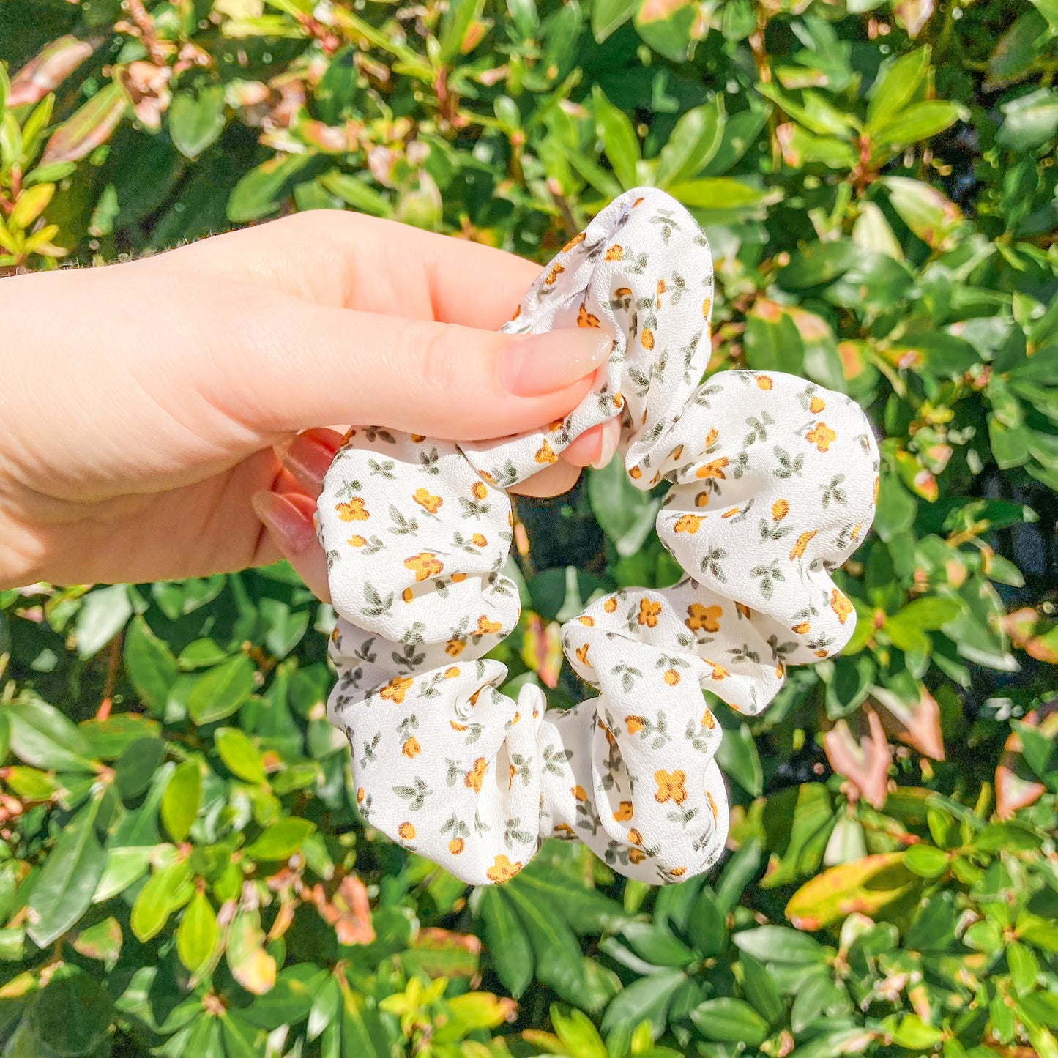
[request] narrower than 9 cm, the white floral scrunchie seen at (624, 643)? (Y/N)
[reply] N.
[request] distance camera the white floral scrunchie seen at (624, 643)
[reply] ~19.6 cm.
